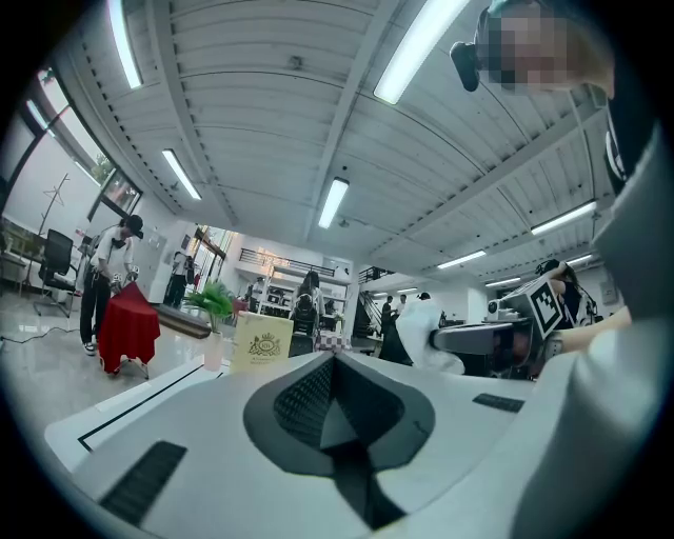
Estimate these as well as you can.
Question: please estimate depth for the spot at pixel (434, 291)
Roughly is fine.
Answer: 5.11 m

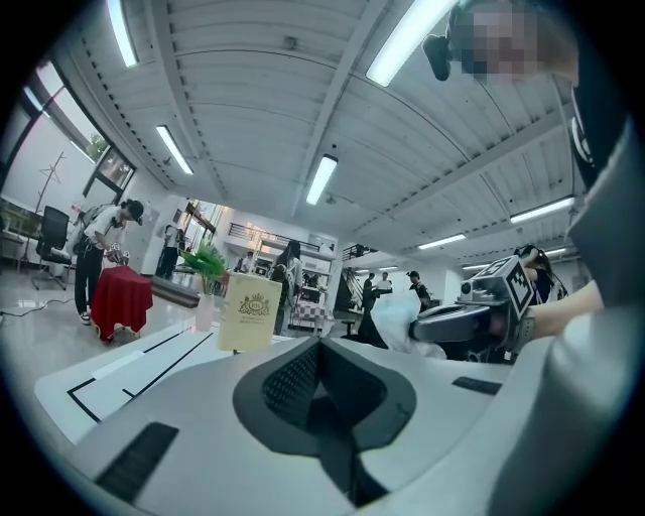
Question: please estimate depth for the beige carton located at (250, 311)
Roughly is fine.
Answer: 0.41 m

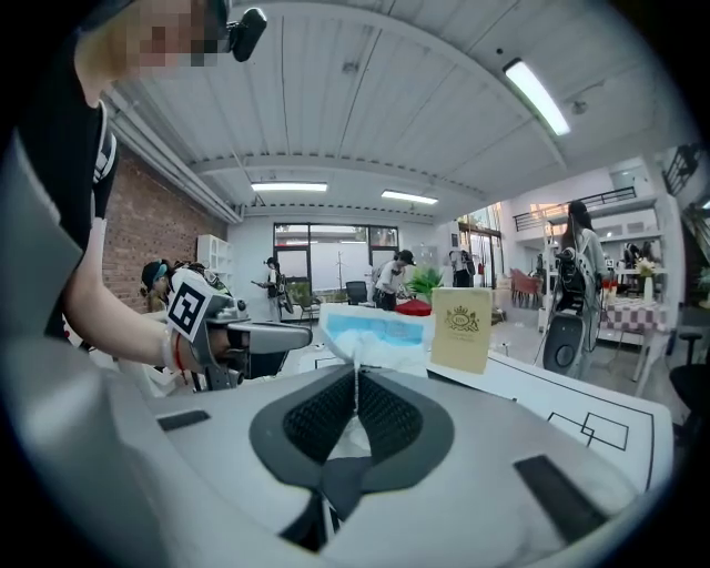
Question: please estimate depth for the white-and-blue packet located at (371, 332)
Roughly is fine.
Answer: 0.11 m

